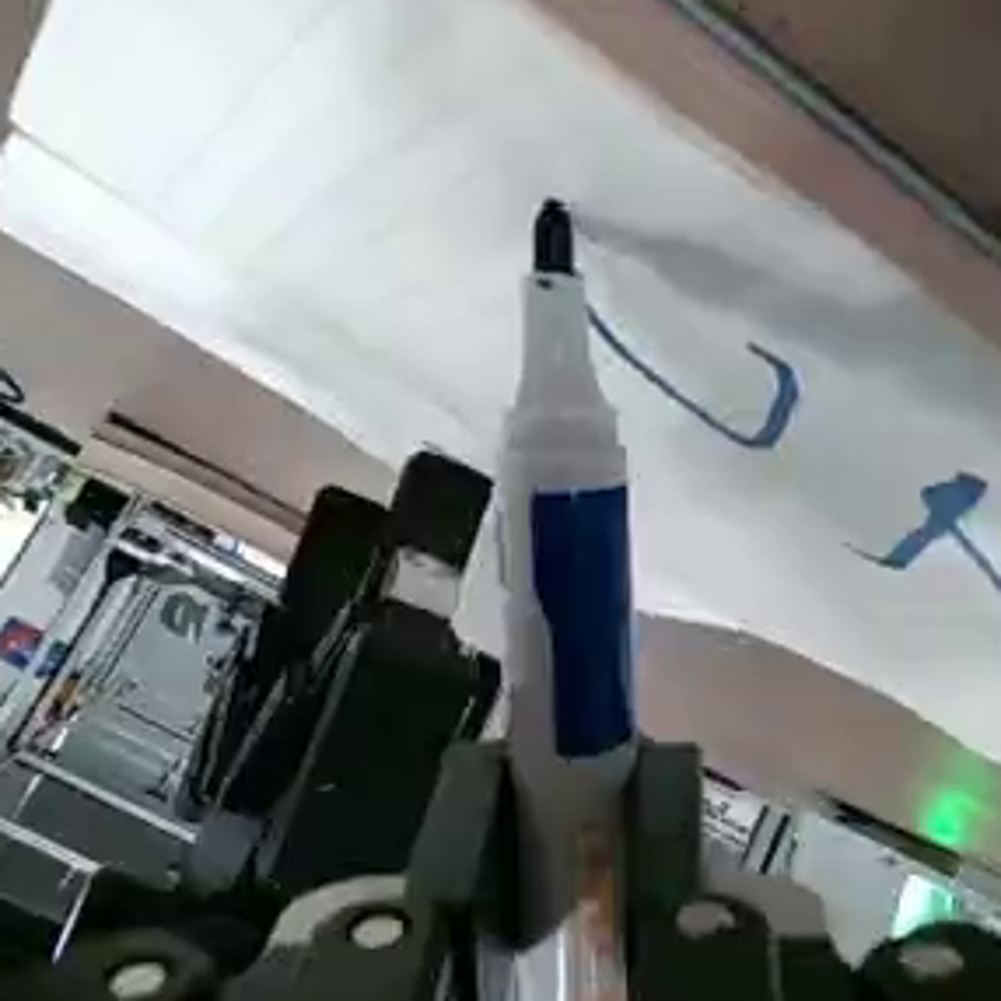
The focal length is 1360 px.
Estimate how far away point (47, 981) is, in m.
0.10
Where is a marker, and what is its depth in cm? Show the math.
Pixel: (565, 502)
Edge pixels: (509, 681), (631, 676)
Apparent span = √((631 - 509)² + (681 - 676)²) = 122 px
True span ≈ 1.3 cm
Depth = focal length × true span / apparent span = 1360 × 1.3 / 122 = 14.5 cm
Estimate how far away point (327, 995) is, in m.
0.10
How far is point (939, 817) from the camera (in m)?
0.69
